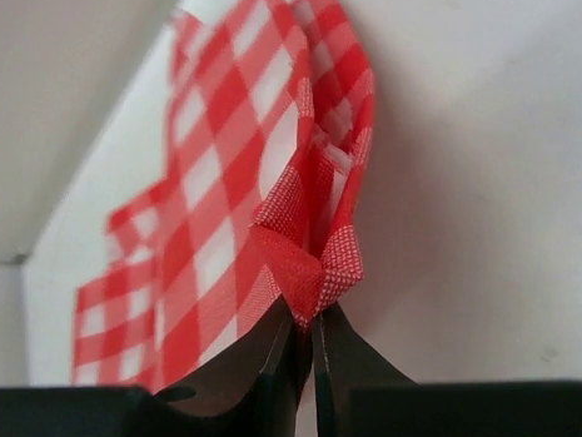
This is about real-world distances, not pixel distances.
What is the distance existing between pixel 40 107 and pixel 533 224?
572mm

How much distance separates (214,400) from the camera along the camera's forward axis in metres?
0.070

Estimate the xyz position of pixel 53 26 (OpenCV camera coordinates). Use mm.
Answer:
(-237, -191, 515)

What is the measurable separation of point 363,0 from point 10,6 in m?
0.361

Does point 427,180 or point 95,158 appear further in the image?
point 95,158

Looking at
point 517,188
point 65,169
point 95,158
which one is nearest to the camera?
point 517,188

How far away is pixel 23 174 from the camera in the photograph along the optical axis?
69.5cm

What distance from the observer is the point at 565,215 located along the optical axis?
0.202 meters

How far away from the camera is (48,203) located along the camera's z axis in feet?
2.453

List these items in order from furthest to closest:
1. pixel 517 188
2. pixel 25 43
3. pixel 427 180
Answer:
1. pixel 25 43
2. pixel 427 180
3. pixel 517 188

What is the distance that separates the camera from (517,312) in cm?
21.2

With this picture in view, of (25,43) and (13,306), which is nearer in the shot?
(25,43)

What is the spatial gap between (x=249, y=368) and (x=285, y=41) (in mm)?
200

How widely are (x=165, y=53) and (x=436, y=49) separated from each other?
1.073ft

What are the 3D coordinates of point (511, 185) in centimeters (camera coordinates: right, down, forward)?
(10.1, -1.5, 22.1)

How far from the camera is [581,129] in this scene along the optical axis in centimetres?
20.1

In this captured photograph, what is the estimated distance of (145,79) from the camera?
53.8 cm

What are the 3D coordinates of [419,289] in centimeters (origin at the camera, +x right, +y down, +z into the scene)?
(6.7, 3.7, 25.3)

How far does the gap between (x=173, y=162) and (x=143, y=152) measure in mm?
223

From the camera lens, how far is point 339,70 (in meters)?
0.274

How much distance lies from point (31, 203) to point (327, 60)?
0.623 meters

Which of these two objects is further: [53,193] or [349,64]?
[53,193]

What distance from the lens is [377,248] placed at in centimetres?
27.7
